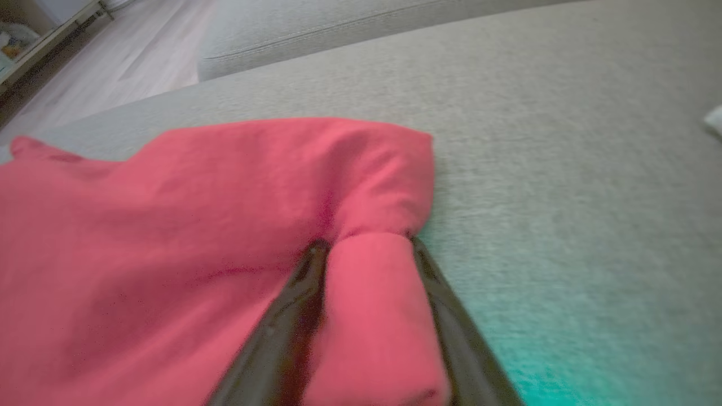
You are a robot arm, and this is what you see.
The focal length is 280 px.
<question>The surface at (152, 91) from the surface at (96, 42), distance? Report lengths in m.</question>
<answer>1.300 m.</answer>
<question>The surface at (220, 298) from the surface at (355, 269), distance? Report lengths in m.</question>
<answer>0.055 m.</answer>
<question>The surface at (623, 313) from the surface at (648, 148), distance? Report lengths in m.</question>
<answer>0.071 m.</answer>
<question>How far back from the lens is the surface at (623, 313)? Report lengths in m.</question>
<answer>0.077 m.</answer>
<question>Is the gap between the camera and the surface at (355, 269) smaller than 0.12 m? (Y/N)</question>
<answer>Y.</answer>
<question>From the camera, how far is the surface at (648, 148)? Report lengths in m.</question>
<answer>0.103 m.</answer>
